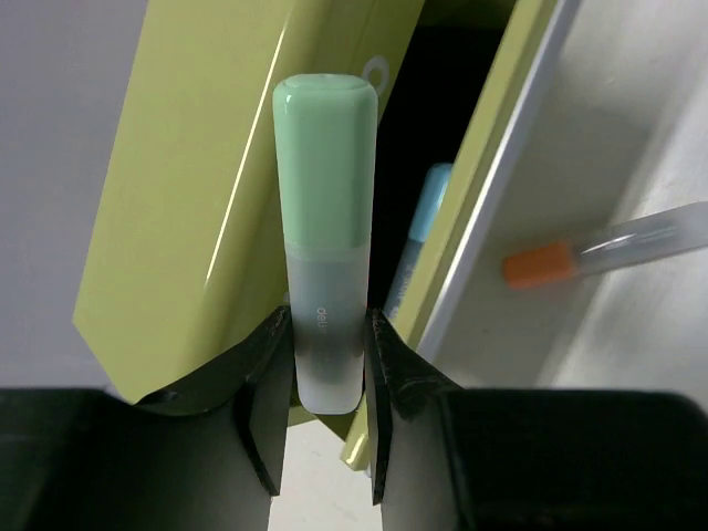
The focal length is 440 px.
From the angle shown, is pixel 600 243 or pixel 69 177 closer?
pixel 600 243

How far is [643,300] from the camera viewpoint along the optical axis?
0.255 m

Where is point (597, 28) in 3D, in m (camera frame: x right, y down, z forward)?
(0.165, -0.158, 0.280)

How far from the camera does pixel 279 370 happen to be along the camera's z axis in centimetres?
10.8

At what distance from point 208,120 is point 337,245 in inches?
4.54

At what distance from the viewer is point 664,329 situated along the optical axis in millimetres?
247

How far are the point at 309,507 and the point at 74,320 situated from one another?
0.277 m

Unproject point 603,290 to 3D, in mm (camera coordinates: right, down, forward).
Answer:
(161, 13, 269)

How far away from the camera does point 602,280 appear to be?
27.0cm

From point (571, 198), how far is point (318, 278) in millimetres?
232

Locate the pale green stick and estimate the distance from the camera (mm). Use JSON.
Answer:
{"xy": [325, 221], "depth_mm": 112}

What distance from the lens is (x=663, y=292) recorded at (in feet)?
0.817

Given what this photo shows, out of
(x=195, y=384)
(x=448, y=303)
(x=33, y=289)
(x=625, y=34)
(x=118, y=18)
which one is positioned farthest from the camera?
(x=33, y=289)

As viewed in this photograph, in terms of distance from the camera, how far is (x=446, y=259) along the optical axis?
187 mm

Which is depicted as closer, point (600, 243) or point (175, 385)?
point (175, 385)

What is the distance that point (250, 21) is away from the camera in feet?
0.582

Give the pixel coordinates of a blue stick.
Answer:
(426,211)

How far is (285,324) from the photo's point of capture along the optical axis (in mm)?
126

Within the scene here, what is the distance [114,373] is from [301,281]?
16.8 cm
